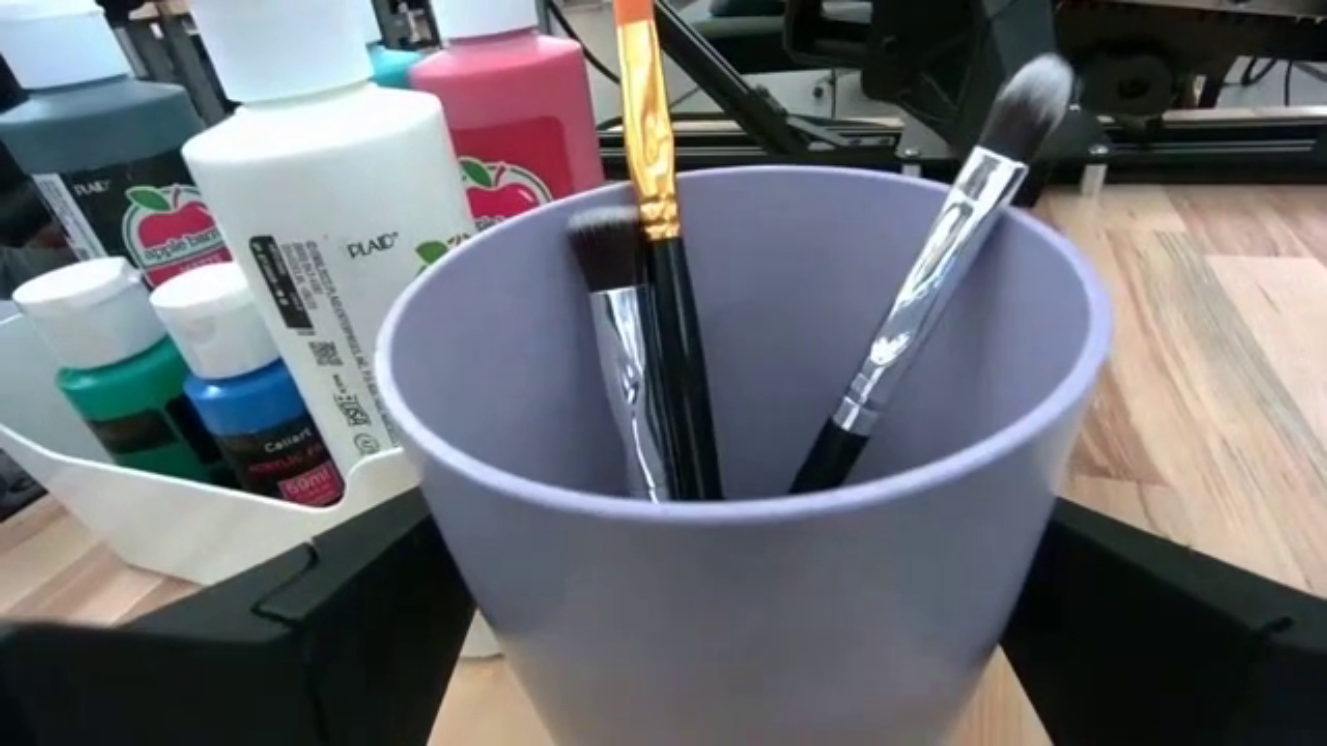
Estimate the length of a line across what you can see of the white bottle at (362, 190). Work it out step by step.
Actual size ≈ 4.8 cm
Opposite edges: (234, 254), (451, 146)
Size in pixels = √((451 - 234)² + (254 - 146)²) = 242 px
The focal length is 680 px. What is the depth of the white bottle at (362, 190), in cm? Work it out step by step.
Depth = focal length · actual size / size in pixels = 680 · 4.8 / 242 = 13.5 cm
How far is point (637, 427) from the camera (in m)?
0.10
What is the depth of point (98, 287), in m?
0.18
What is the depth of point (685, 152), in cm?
52.2
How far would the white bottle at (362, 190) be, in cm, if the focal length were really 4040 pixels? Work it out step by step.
Depth = focal length · actual size / size in pixels = 4040 · 4.8 / 242 = 80.1 cm
